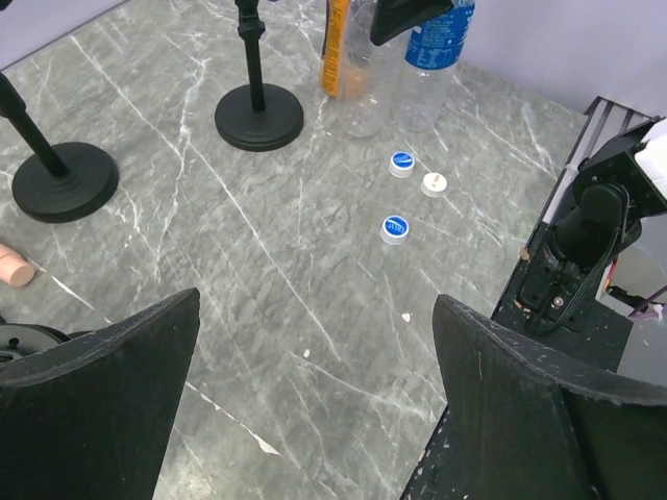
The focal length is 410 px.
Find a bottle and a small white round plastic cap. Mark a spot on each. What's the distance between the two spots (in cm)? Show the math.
Bottle: pixel (436, 42), depth ≈ 42.9 cm
Small white round plastic cap: pixel (434, 184), depth ≈ 49.0 cm
Difference in the image plane ≈ 14.2 cm
Depth difference = 49.0 − 42.9 = 6.1 cm
Total distance = √(difference in the image plane² + depth difference²) = √(14.2² + 6.1²) = 15.5 cm
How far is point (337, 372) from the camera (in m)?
0.38
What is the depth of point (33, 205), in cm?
43.7
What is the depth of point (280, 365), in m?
0.38
